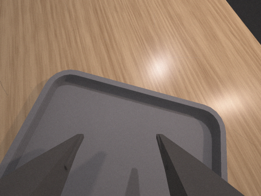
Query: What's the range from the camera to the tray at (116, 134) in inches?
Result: 5.7 in
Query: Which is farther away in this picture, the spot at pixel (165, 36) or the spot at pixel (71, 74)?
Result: The spot at pixel (165, 36)
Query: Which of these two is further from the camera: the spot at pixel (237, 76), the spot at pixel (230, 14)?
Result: The spot at pixel (230, 14)
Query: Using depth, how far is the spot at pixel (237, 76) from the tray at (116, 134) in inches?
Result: 8.7 in
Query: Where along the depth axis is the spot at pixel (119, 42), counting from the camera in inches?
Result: 7.7 in
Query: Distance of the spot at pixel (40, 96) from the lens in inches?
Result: 5.4 in
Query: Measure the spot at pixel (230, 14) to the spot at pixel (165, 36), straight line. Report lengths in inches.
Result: 6.6 in
